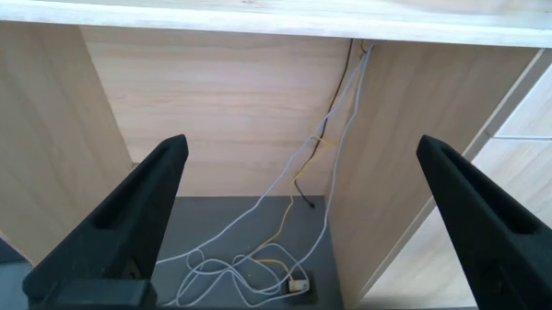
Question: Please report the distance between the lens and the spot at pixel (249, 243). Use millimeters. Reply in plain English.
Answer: Seen from the camera, the spot at pixel (249, 243) lies at a depth of 1091mm.

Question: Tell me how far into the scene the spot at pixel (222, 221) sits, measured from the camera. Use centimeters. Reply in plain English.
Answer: The distance from the camera to the spot at pixel (222, 221) is 113.5cm.

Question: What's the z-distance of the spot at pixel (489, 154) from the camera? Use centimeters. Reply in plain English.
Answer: The spot at pixel (489, 154) has a depth from the camera of 44.1cm.

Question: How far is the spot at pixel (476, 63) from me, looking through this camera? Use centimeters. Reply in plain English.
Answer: The distance between the lens and the spot at pixel (476, 63) is 43.2cm.

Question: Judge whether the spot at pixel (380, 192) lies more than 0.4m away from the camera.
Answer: yep

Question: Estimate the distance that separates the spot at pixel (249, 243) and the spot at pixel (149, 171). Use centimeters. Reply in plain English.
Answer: The estimated distance from the spot at pixel (149, 171) to the spot at pixel (249, 243) is 103.8cm.

